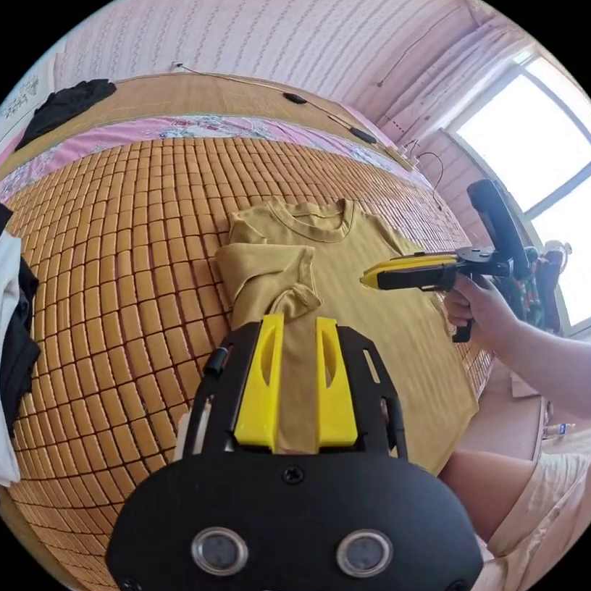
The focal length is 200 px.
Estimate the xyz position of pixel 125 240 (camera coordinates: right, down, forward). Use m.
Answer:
(-0.267, -0.092, 0.252)

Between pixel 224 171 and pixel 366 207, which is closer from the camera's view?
pixel 224 171

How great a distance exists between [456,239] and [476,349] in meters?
0.673

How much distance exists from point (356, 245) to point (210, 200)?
326 millimetres

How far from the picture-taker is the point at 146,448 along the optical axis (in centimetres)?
15.9

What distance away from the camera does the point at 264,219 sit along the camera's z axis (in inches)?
14.90

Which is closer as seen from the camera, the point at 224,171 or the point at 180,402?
the point at 180,402

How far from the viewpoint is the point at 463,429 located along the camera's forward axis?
35.9 cm

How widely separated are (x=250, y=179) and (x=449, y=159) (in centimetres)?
215.9

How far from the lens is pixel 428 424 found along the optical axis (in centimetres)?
32.1

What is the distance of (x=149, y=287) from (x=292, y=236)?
0.861ft

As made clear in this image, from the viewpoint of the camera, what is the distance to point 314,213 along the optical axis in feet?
1.433

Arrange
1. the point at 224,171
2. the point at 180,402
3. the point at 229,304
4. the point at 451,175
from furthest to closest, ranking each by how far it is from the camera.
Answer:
the point at 451,175, the point at 224,171, the point at 229,304, the point at 180,402

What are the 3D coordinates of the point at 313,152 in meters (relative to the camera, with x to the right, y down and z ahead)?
(0.059, -0.494, 0.608)

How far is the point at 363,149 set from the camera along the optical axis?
861 mm

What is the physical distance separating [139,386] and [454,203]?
93.82 inches

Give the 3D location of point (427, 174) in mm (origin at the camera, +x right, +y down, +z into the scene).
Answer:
(1315, -1265, 1606)

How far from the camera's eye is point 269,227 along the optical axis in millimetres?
373

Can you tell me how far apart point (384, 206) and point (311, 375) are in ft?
2.023

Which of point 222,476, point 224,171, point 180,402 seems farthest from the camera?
point 224,171

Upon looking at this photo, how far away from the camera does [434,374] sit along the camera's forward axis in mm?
385

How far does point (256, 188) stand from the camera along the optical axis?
409 mm
